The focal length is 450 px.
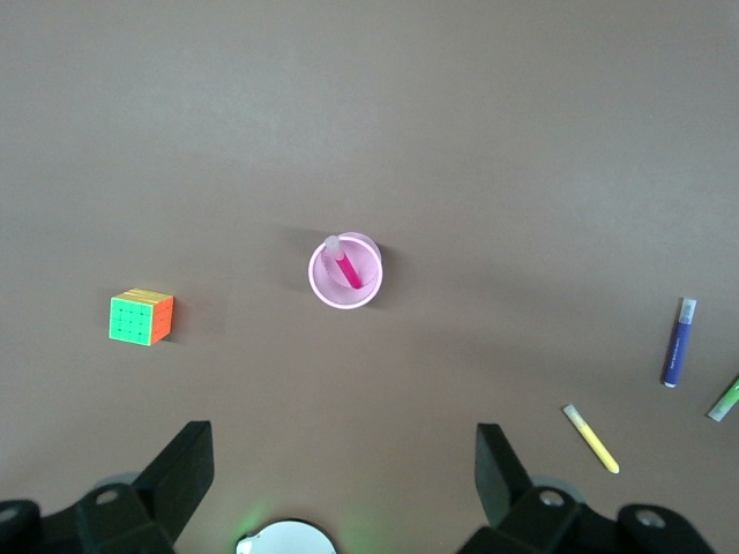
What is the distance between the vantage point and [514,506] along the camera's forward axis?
0.353 ft

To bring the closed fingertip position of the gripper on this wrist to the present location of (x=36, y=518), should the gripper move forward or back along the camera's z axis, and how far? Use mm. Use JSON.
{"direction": "back", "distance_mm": 64}

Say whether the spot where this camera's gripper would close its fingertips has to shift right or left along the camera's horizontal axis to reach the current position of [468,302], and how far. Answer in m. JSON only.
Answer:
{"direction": "right", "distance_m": 0.148}

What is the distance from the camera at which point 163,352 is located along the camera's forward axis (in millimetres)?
682

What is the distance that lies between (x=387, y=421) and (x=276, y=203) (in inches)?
14.41

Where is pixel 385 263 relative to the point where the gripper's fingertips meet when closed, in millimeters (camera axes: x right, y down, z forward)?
(28, -88, 475)

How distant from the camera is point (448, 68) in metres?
0.584

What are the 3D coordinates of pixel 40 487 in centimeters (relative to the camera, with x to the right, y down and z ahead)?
(-55.1, 34.2, 73.8)

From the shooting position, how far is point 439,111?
59.5 centimetres

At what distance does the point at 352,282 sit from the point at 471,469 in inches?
13.95

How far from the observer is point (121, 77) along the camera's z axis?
0.605m

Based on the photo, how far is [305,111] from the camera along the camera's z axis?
60.3 centimetres

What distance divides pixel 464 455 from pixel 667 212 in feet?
1.497

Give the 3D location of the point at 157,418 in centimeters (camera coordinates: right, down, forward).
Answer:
(-34.0, 21.6, 70.4)

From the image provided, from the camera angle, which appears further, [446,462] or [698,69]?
[446,462]

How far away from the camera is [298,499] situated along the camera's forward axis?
0.721 m

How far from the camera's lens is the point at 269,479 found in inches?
28.22

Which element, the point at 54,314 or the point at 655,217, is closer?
the point at 655,217

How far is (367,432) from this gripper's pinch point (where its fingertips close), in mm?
555

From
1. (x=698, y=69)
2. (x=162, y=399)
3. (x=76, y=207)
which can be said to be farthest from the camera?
(x=162, y=399)

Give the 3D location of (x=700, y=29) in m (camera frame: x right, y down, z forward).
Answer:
(0.413, -0.318, 0.560)

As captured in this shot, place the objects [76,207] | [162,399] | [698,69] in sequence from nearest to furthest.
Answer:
1. [698,69]
2. [76,207]
3. [162,399]

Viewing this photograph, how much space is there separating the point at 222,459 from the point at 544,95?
71.9 centimetres

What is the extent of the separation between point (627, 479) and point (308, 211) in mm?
635

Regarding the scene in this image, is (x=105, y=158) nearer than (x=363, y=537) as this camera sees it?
Yes

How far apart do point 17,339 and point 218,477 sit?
0.378 meters

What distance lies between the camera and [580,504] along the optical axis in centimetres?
10.6
